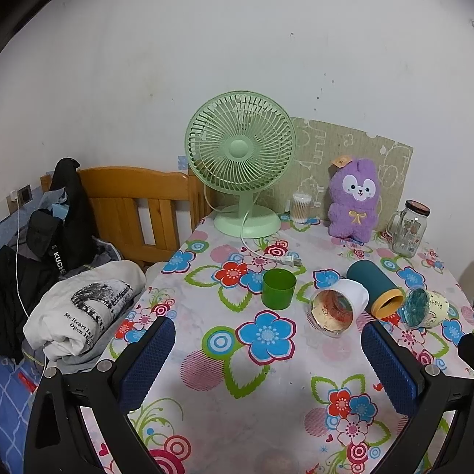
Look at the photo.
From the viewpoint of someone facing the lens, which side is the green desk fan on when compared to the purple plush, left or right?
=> right
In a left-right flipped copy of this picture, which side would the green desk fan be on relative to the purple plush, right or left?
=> right
